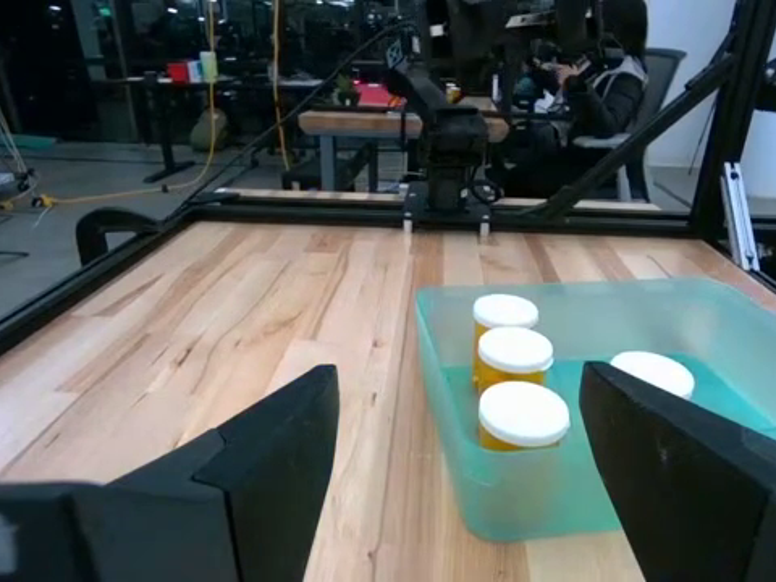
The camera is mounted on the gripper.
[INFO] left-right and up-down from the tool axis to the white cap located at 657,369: 5.2 inches to the right; 3.6 inches down
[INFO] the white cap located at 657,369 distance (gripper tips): 9.5 inches
